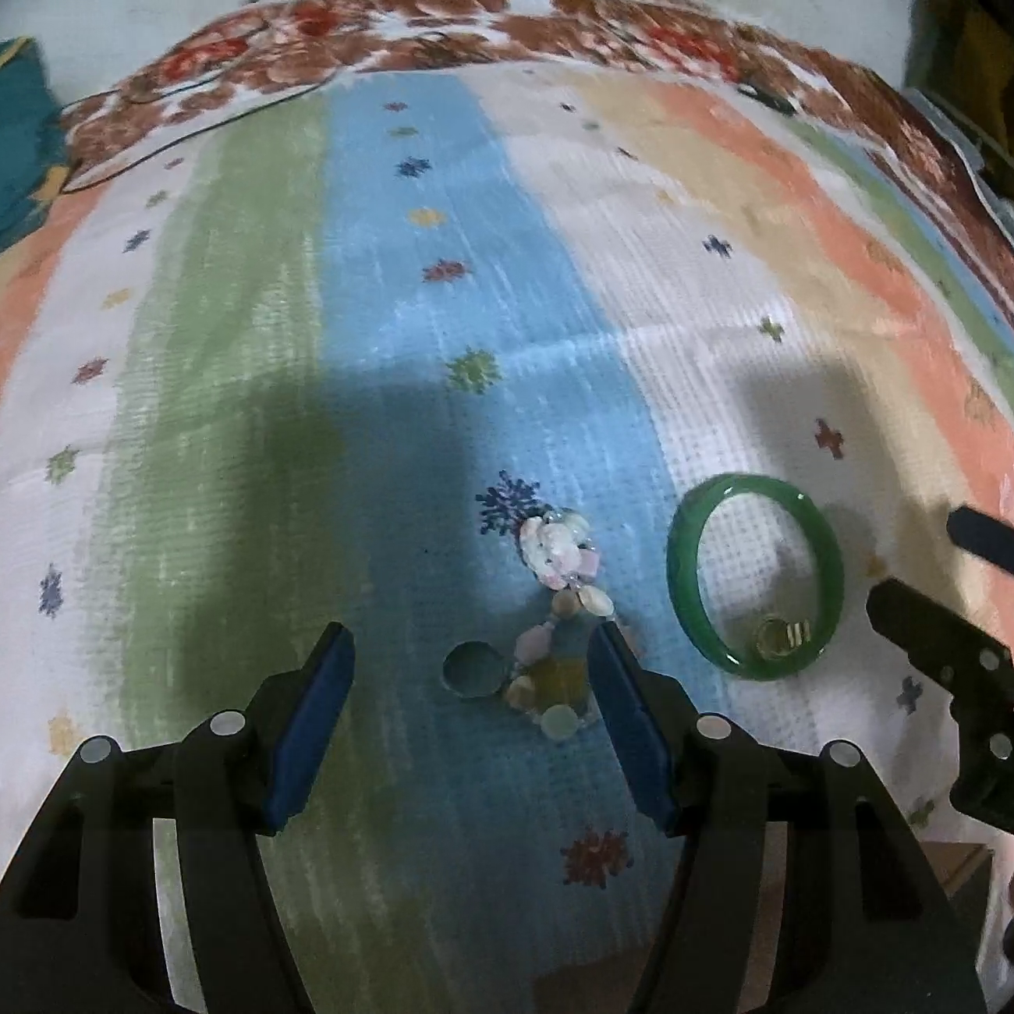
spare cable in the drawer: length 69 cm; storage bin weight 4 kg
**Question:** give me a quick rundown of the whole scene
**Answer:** A dark two-jaw gripper with blue inner pads is over a striped, patterned cloth. A green bangle-like ring, a string of pale beads and a small round disc lie on the cloth near the jaws. A brown and red floral fabric runs along the far edge.

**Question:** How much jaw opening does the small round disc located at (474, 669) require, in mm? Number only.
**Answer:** 19

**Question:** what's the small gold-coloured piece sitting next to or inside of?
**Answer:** It's inside the green ring, near its lower edge.

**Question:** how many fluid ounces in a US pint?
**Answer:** 16 fluid ounces

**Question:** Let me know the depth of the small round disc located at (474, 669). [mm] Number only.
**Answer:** 137

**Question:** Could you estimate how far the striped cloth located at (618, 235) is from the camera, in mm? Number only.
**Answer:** 206

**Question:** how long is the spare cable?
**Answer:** 69 cm

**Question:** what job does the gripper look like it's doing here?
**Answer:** Probably picking up small jewelry

